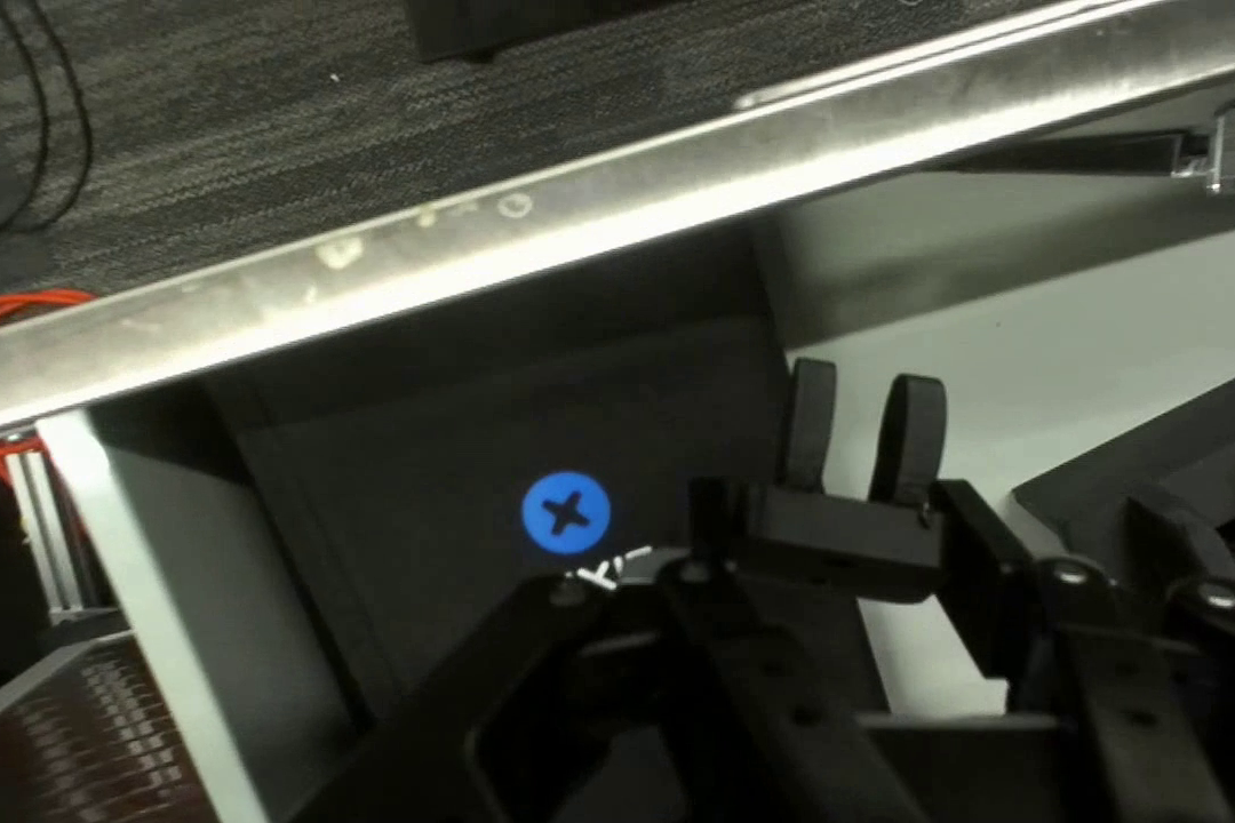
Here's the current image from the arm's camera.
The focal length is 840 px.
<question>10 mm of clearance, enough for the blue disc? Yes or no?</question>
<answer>no</answer>
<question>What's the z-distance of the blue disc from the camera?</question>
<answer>198 mm</answer>
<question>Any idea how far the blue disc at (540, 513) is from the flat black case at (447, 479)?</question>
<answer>23 mm</answer>
